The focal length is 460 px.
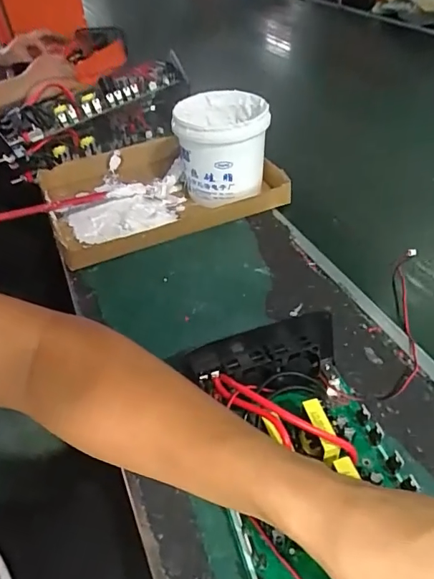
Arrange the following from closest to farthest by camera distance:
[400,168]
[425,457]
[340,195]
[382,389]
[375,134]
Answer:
[425,457], [382,389], [375,134], [400,168], [340,195]

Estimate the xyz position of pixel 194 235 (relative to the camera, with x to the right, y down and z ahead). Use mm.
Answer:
(-28, -68, 585)

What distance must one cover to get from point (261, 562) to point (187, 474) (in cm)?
8.7

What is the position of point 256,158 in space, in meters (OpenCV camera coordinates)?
(0.050, -0.168, 0.596)

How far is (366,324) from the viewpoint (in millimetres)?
465

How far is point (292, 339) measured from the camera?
15.21 inches

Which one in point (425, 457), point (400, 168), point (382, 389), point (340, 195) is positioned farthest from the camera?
point (340, 195)

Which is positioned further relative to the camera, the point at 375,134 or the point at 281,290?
the point at 375,134

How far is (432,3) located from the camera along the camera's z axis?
1.309m

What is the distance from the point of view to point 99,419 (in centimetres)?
29.6

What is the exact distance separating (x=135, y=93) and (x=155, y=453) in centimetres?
62.5

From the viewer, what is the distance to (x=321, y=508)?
0.228 meters

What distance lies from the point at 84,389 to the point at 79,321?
6.3cm

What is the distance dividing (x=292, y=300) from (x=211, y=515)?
0.239m

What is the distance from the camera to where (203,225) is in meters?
0.589

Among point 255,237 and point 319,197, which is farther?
point 319,197

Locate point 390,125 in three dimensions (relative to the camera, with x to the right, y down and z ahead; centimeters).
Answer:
(45.4, -43.0, 121.5)

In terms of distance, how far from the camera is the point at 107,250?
0.551m

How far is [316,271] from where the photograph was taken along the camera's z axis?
54.3cm

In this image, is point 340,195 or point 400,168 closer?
point 400,168

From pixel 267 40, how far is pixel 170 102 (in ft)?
1.960

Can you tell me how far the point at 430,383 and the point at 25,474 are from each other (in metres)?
1.088

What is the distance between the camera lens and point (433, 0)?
1.298 m
